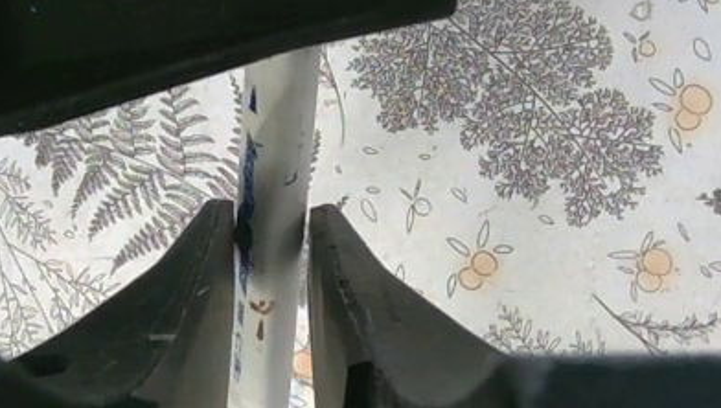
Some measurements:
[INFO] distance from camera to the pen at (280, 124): 12.5 cm
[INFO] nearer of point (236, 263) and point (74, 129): Point (236, 263)
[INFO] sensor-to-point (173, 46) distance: 10.7 cm
